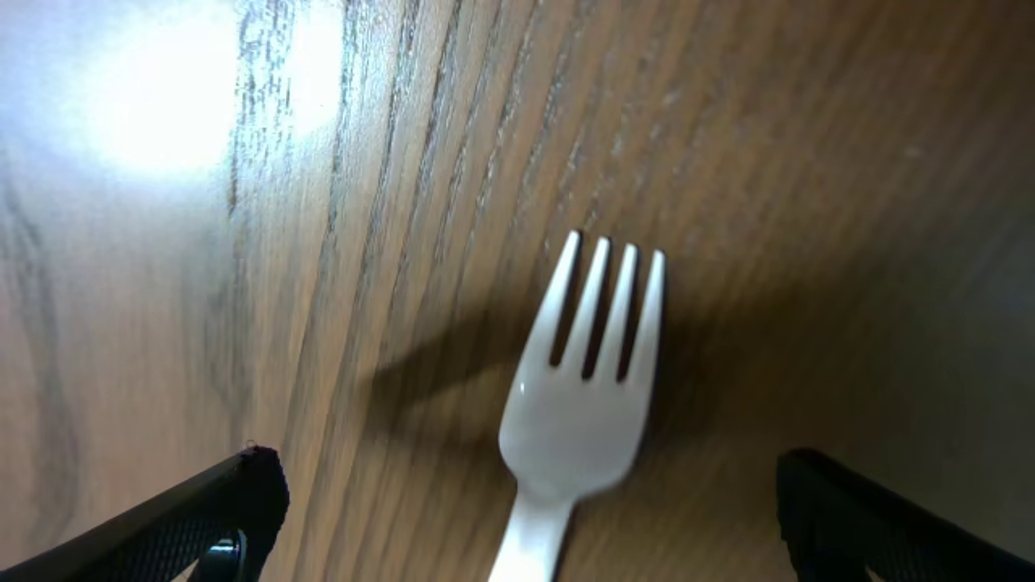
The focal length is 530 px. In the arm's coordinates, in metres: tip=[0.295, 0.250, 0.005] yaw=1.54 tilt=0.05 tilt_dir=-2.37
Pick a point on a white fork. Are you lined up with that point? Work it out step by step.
White fork: at (578, 403)
Where the gripper would land: (519, 432)
Error right in the image: about 0.012 m
Error up in the image: about 0.007 m
Image right, in the arm's axes = (cos(yaw), sin(yaw)) = (cos(1.54), sin(1.54)) = (0.031, 1.000)
Image up, in the arm's axes = (-sin(yaw), cos(yaw)) = (-1.000, 0.031)
Move = error right * image right + error up * image up = 0.012 * (0.031, 1.000) + 0.007 * (-1.000, 0.031) = (-0.007, 0.012) m
Goal = tip + move = (0.295, 0.250) + (-0.007, 0.012) = (0.288, 0.262) m
Distance to move = sqrt((-0.007)^2 + 0.012^2) = 0.014 m
Lined up (within 0.02 m)? 0.014 < 0.02, so yes
